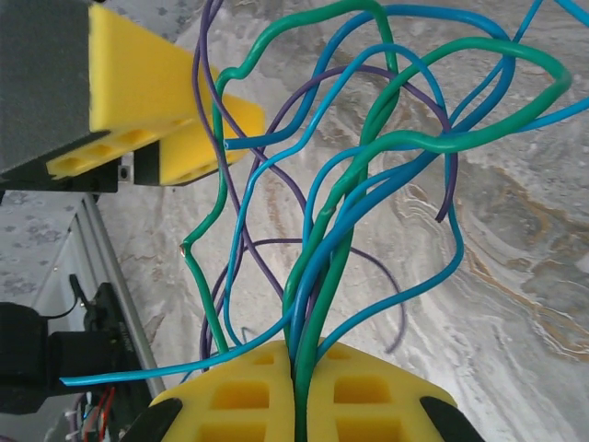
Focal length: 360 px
### Camera-to-pixel (263, 405) range, in centimeters? No need to be exact. Say it as you would aloud.
Seven centimetres

### How far off is pixel (421, 238) from whoever took this picture, in centimeters? No need to be exact. Say it as you would aloud.
Twenty centimetres

### If you measured straight from pixel (427, 51) to pixel (263, 405) with a ruler, what would you get, in centimeters? No need to be exact. Say it as you would aloud.
Twenty-three centimetres

